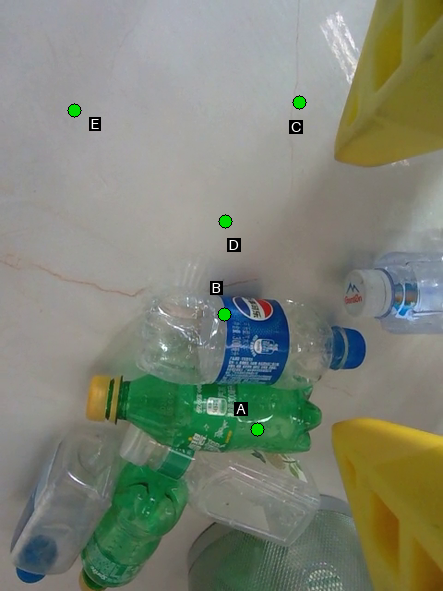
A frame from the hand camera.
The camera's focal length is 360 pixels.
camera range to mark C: 204 mm
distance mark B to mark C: 128 mm
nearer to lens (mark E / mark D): Mark E
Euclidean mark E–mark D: 103 mm
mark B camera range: 214 mm
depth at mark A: 245 mm
